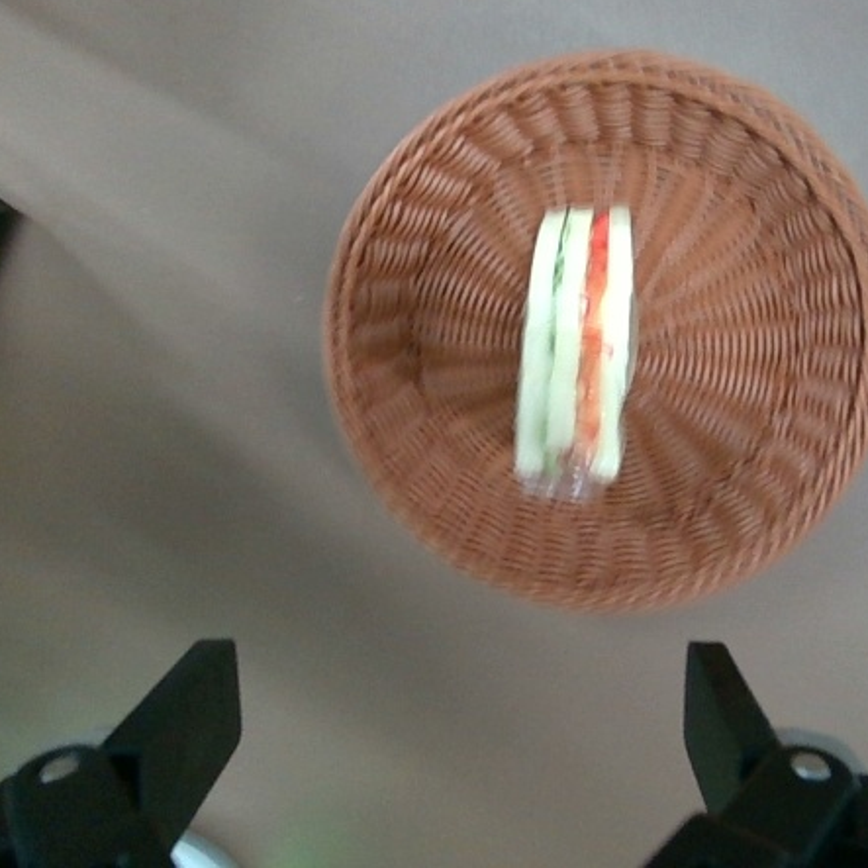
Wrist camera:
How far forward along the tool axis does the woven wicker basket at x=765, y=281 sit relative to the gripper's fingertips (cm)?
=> That'd be 26.6cm.
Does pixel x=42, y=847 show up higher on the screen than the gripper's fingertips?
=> No.
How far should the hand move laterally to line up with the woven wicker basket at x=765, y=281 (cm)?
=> 14.5cm right.
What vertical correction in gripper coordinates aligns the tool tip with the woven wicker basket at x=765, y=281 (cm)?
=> You'd move 7.8cm up.
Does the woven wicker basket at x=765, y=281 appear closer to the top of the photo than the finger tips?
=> Yes.
